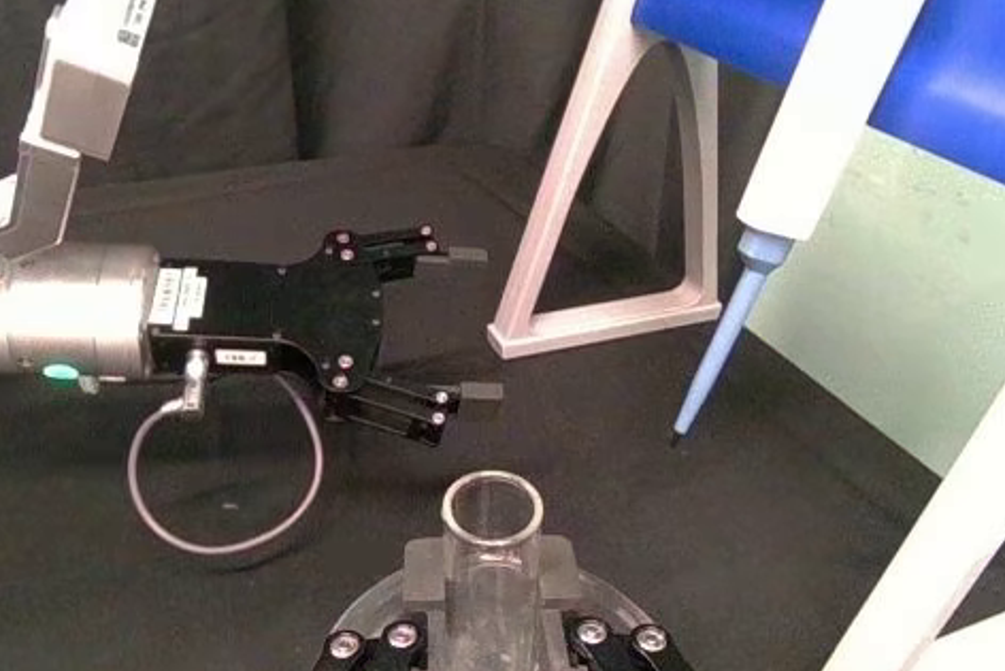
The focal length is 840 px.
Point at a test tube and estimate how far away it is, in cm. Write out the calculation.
Location: (503, 557)
Edges: (446, 602), (539, 602)
Apparent size = 539 - 446 = 93 px
True size ≈ 1.6 cm
Distance = focal length * true size / apparent size = 840 * 1.6 / 93 = 14.5 cm
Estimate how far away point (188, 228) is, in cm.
67.8
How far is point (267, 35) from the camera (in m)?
0.714
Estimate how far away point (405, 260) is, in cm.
40.0
